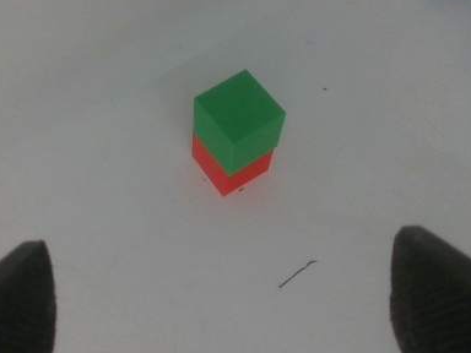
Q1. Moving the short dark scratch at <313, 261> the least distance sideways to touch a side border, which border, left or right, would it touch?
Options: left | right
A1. right

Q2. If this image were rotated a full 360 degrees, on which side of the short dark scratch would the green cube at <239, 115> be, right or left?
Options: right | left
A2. left

